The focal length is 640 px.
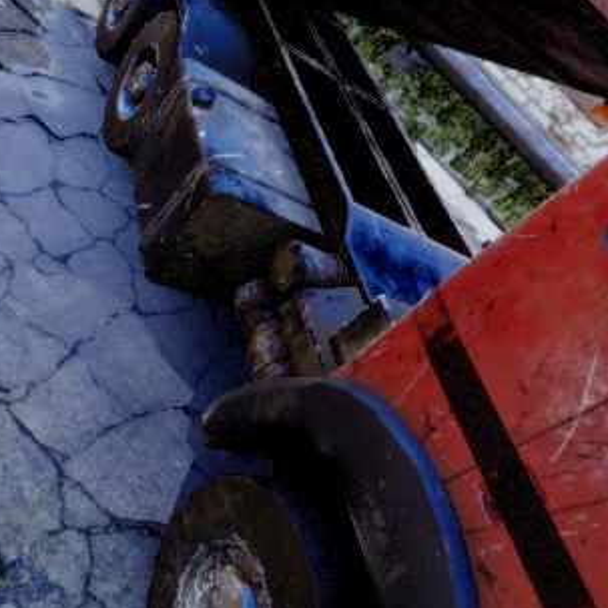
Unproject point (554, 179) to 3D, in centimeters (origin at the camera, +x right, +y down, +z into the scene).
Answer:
(497, -256, 1426)

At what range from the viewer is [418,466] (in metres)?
2.15

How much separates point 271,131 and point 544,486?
3138mm

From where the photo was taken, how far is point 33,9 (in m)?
6.20

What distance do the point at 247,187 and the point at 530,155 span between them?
1199 cm

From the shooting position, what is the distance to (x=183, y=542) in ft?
10.3

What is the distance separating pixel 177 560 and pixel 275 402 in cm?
109

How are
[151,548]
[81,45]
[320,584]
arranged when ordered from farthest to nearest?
[81,45] > [151,548] > [320,584]

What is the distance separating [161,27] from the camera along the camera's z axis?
17.3ft

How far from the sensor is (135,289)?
480 centimetres

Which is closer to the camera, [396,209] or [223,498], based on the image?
[223,498]

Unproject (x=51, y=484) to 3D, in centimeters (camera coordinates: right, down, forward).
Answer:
(-140, 100, 335)

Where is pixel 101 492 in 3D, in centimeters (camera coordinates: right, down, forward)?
(-117, 108, 355)

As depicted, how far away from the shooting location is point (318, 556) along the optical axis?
2.57m

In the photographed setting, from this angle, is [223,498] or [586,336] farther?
[223,498]

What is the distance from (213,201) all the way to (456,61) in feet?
41.0

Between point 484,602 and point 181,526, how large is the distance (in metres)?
1.70

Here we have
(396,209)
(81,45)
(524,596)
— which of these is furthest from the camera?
(81,45)

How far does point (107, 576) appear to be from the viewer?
328cm

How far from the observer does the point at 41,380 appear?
370cm

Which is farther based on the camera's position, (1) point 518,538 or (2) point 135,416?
(2) point 135,416

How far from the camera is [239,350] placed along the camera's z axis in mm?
5234

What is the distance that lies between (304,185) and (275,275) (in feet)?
2.50
